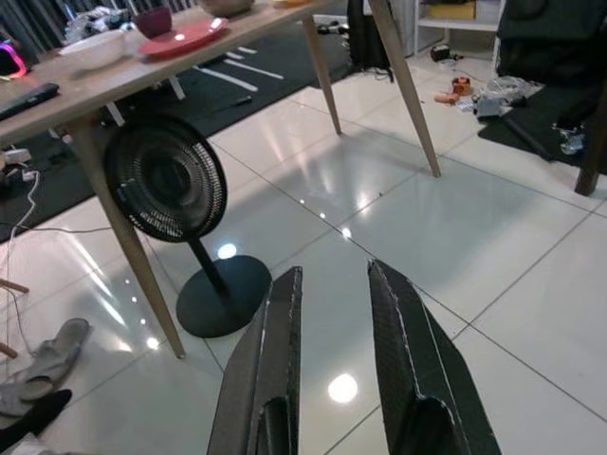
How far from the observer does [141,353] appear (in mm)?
1133

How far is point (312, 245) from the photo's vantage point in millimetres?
1248

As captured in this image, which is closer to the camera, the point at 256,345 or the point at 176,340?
the point at 256,345

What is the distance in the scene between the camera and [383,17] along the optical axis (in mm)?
1016

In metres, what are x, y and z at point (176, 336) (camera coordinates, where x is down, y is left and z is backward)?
(0.305, 0.356, -1.055)

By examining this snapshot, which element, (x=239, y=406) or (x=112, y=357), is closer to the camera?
(x=239, y=406)

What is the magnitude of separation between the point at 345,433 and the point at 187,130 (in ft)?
2.52

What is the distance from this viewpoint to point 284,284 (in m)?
0.09

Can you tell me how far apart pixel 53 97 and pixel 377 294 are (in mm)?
886

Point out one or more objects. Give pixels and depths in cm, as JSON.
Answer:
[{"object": "white bowl", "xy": [94, 48], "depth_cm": 84.3}, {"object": "black fan", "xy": [166, 179], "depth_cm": 90.1}]

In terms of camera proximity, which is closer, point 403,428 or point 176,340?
point 403,428

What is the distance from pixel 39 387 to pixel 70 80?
86.8 centimetres

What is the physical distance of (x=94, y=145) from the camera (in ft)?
2.57

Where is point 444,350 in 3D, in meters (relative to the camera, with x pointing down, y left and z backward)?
(0.024, -0.027, -0.075)

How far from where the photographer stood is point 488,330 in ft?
2.92

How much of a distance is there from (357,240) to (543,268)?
0.51 meters

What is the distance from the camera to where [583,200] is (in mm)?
1104

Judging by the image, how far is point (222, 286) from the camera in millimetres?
1161
